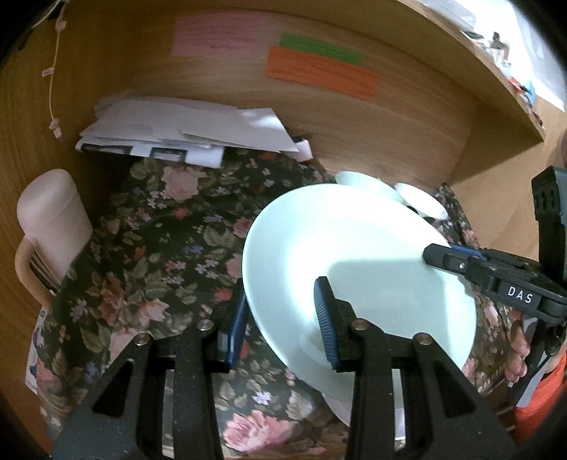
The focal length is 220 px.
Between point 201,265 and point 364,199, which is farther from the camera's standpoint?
point 201,265

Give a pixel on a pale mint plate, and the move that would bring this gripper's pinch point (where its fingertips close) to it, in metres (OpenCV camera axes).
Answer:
(354, 262), offset (0.053, -0.010, 0.022)

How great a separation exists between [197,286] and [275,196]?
194 millimetres

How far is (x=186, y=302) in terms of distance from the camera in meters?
0.21

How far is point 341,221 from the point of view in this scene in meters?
0.17

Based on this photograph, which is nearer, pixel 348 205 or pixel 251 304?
pixel 251 304

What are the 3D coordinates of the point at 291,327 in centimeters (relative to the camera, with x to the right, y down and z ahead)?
(0.4, 5.1, 10.3)

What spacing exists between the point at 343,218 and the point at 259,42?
0.33 m

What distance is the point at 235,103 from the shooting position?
0.34 meters

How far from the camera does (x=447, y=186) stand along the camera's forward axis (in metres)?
0.47

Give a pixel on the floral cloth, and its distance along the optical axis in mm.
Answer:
(160, 248), 252 mm

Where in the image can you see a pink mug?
(53, 219)

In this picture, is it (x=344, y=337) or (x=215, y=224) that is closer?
(x=344, y=337)

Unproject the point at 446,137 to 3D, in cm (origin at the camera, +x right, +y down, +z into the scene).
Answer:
(40.4, -22.3, 39.0)

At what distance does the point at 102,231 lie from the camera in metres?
0.19

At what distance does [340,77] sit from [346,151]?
0.522ft

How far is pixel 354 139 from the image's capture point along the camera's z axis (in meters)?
0.41

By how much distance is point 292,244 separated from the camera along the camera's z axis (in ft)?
0.47

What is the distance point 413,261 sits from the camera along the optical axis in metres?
0.16

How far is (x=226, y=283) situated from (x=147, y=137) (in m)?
0.20
